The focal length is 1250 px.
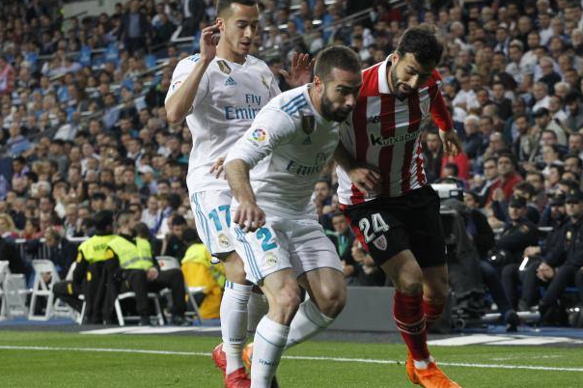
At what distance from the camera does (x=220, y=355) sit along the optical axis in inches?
307

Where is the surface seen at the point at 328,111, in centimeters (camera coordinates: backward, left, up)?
(-632, -19, 42)

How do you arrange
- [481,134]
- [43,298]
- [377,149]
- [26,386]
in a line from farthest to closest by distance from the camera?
[43,298]
[481,134]
[26,386]
[377,149]

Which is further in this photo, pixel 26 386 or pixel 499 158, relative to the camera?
pixel 499 158

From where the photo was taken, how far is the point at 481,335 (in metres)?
14.0

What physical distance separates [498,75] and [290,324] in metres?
13.1

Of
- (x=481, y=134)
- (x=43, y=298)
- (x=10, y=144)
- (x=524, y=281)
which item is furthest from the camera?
(x=10, y=144)

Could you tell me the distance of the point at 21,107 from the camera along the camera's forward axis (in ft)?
99.0

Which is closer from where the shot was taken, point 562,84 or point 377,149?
point 377,149

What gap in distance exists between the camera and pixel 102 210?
57.8ft

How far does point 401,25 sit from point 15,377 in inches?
574

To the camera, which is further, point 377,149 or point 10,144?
point 10,144

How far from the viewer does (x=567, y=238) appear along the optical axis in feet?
49.3

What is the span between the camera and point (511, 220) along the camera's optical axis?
51.9 feet

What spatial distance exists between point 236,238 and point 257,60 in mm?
1580

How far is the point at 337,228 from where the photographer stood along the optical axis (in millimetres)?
17140

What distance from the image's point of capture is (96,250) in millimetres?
17669

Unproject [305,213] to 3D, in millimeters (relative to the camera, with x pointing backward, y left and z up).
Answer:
(-6804, -76, -108)

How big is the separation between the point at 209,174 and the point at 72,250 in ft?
43.4

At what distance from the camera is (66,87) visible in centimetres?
3043

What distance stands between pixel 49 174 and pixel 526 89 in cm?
1024

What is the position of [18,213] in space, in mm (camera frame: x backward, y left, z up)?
(-23418, 5081, -370)

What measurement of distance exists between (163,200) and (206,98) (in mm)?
12702
